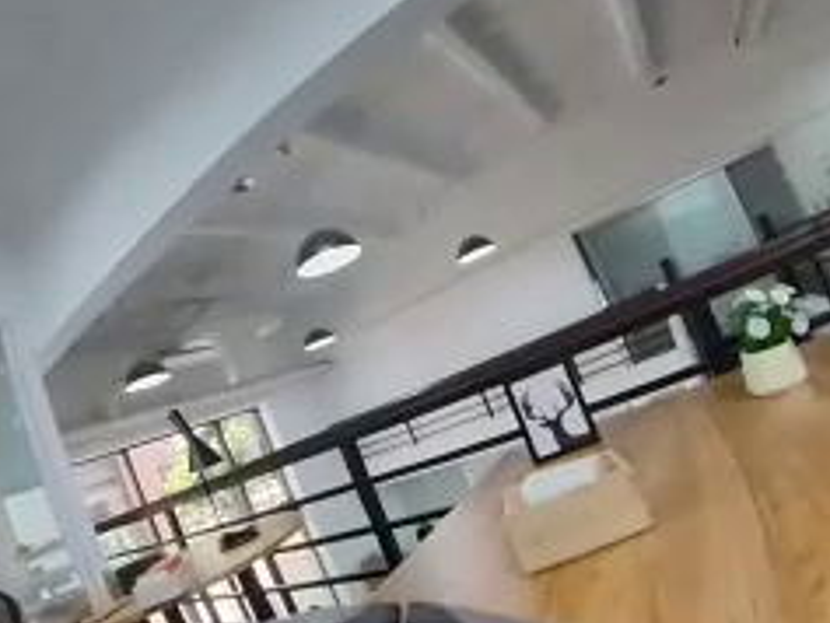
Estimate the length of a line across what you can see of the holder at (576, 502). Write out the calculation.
Physical span ≈ 16.5 cm
Edge pixels: (504, 534), (634, 482)
Apparent span = √((634 − 504)² + (534 − 482)²) = 140 px
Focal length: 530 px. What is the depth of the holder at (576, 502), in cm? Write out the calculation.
Distance from the camera = focal length × physical span / apparent span = 530 × 16.5 / 140 = 62.5 cm
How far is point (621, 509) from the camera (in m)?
0.580
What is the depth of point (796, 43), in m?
4.598
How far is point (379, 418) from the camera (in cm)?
188.0
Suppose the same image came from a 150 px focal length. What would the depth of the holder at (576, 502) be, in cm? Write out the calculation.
Distance from the camera = focal length × physical span / apparent span = 150 × 16.5 / 140 = 17.7 cm
